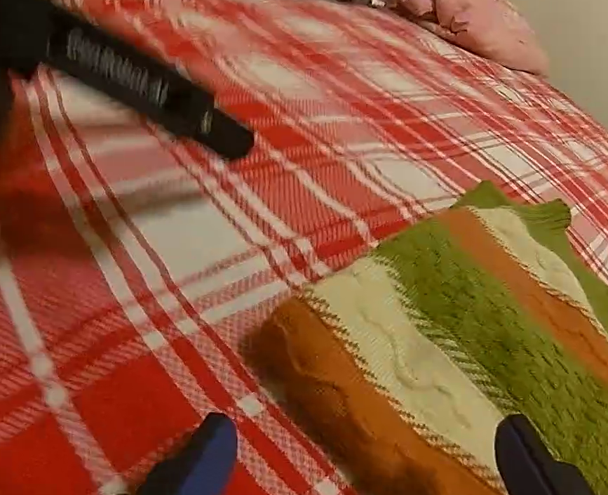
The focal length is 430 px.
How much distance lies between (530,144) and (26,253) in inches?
21.65

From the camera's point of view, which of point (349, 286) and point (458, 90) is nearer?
point (349, 286)

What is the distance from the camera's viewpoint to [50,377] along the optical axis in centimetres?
12.9

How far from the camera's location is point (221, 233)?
8.22 inches

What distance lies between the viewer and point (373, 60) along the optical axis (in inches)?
20.69

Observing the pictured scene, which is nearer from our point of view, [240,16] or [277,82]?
[277,82]

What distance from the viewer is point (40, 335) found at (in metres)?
0.14

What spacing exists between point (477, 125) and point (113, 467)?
488 mm

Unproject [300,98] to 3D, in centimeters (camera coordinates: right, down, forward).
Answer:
(-0.6, -12.9, 36.0)

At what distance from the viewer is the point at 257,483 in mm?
124

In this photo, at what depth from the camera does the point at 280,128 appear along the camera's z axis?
30.8 cm

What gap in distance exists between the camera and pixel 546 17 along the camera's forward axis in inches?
55.14

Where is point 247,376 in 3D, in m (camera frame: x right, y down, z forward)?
(-0.022, 0.047, 0.154)

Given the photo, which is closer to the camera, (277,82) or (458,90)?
(277,82)

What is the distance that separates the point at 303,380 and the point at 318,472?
1.28 inches

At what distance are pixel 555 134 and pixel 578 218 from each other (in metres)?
0.31

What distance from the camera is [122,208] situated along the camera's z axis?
0.20 metres

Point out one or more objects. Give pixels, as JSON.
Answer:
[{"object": "folded sweater", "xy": [507, 383]}]
